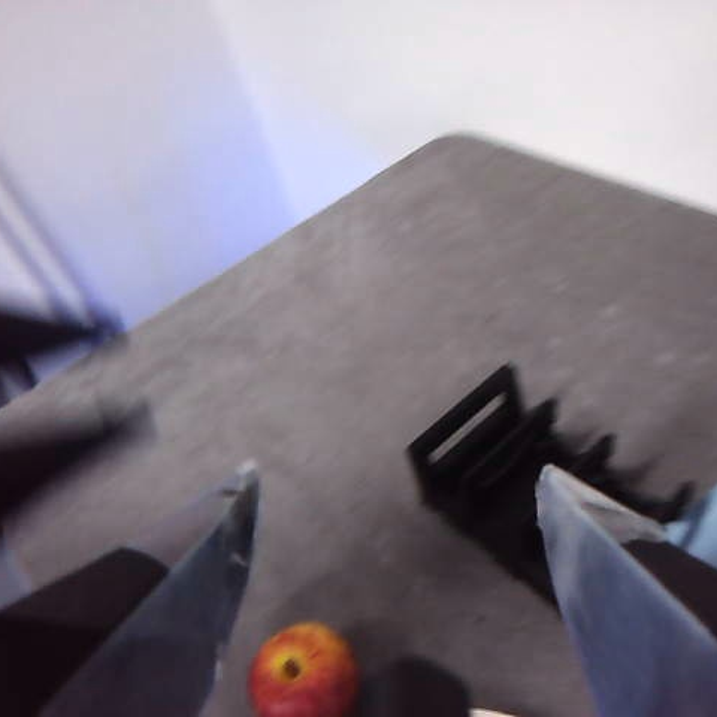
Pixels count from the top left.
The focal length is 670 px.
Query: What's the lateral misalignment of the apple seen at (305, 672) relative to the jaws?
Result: 6.1 cm to the left.
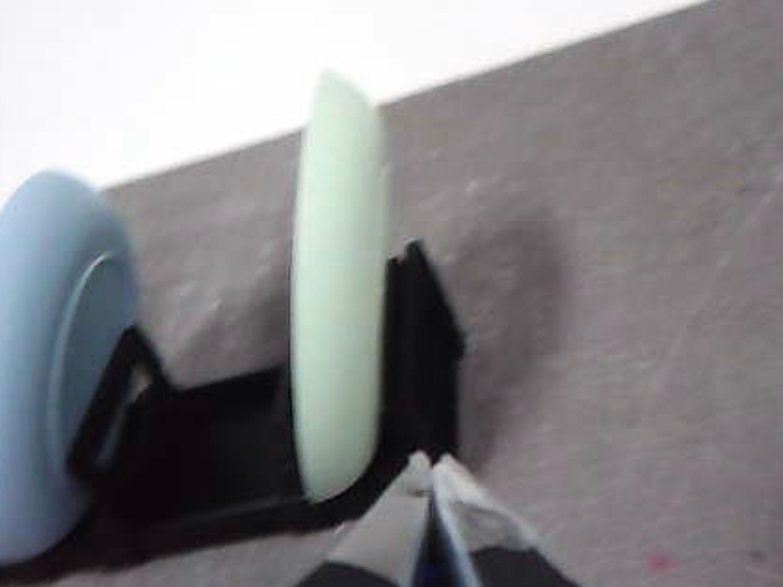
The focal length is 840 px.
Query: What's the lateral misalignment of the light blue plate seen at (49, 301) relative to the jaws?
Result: 16.3 cm to the left.
